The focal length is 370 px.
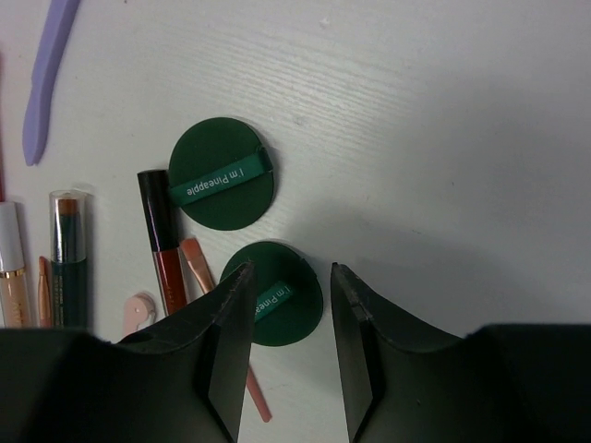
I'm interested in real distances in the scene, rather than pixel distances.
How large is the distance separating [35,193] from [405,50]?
20.4 cm

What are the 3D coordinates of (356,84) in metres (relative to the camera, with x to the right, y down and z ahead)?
(0.026, -0.054, 0.143)

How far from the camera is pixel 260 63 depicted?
152mm

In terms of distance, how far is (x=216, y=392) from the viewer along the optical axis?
0.259 ft

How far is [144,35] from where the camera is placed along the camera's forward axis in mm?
163

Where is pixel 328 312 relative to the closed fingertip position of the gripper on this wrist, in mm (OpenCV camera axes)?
(17, 22, 20)

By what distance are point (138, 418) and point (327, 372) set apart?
5.52 inches

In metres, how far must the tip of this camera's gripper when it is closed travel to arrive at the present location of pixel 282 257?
0.017

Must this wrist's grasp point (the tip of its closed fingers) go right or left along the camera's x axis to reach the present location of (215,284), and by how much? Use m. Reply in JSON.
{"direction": "left", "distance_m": 0.039}

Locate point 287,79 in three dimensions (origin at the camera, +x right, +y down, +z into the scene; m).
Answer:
(-0.002, -0.058, 0.150)

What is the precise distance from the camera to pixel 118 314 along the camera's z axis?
205 mm

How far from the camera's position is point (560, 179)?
0.131 meters

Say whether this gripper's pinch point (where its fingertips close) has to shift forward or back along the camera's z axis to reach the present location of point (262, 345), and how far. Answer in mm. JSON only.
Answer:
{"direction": "forward", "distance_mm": 29}

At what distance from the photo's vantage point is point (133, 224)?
0.188 meters

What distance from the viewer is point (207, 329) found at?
7.9cm

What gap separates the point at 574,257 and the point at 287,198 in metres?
0.114

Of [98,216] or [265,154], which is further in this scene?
[98,216]

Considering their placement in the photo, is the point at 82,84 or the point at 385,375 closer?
the point at 385,375

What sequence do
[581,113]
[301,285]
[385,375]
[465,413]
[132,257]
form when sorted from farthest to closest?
1. [132,257]
2. [301,285]
3. [581,113]
4. [385,375]
5. [465,413]

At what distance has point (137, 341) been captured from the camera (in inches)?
2.78

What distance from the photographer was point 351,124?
0.147m

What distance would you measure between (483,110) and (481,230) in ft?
0.150

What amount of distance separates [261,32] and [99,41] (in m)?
0.082

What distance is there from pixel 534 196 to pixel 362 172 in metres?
0.064

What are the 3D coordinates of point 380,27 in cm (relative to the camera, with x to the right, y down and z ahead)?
(3.4, -7.3, 13.7)

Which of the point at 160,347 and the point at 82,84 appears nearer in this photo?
the point at 160,347

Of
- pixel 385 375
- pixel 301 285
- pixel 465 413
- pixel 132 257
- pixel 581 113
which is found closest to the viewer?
pixel 465 413
